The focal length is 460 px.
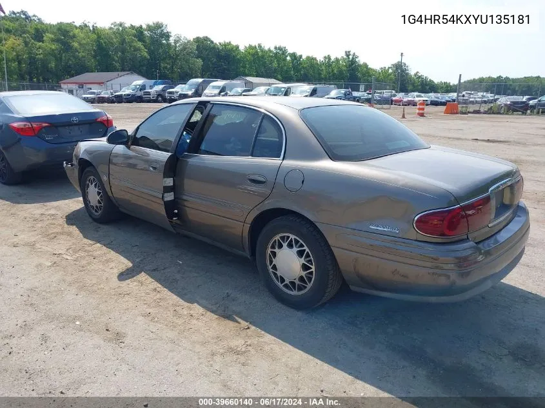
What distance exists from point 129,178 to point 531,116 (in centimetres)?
2870

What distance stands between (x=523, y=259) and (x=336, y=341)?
2484 mm

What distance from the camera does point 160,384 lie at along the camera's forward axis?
108 inches

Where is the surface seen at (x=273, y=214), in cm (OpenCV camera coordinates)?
(1, 8, 365)

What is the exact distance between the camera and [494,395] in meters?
2.62

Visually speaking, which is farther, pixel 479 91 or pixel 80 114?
pixel 479 91

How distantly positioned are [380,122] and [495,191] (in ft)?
4.35

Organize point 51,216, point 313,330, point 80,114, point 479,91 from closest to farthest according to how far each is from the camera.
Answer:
1. point 313,330
2. point 51,216
3. point 80,114
4. point 479,91

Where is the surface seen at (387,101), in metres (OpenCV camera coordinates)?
(11.74, -10.48, 46.62)

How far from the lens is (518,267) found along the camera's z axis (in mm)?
4340

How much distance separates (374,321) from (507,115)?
99.0 feet

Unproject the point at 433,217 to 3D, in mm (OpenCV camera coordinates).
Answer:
(994, 83, 2811)

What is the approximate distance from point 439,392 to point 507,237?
123cm

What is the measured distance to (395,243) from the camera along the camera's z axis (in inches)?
115

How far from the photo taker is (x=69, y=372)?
2861mm

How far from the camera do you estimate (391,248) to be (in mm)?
2932

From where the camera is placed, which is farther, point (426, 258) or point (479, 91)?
point (479, 91)

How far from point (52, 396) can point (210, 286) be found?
159 cm

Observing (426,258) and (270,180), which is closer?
(426,258)

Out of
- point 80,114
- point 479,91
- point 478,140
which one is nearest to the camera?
point 80,114

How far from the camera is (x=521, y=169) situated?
357 inches

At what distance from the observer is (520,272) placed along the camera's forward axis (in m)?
4.22

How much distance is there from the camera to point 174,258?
183 inches
